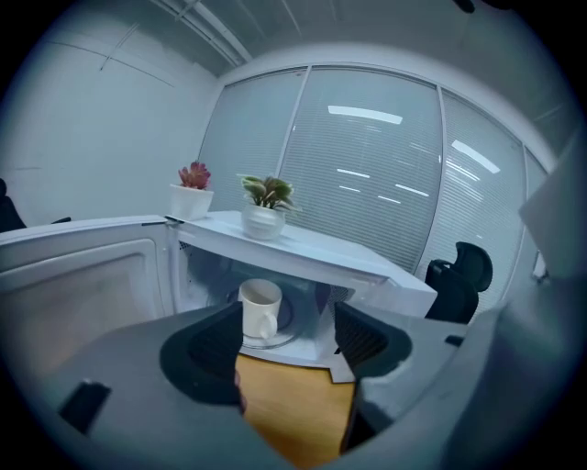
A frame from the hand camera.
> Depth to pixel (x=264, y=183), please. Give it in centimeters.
approximately 16 centimeters
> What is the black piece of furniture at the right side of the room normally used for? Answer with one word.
Sitting
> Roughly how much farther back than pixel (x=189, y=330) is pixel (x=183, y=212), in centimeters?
approximately 12 centimeters
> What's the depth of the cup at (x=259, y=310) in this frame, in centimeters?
approximately 21 centimeters
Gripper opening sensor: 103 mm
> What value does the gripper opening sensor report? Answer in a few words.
103 mm
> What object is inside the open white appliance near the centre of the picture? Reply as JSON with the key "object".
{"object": "mug"}
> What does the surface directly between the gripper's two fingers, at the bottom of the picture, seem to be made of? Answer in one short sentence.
It seems to be made of wood.
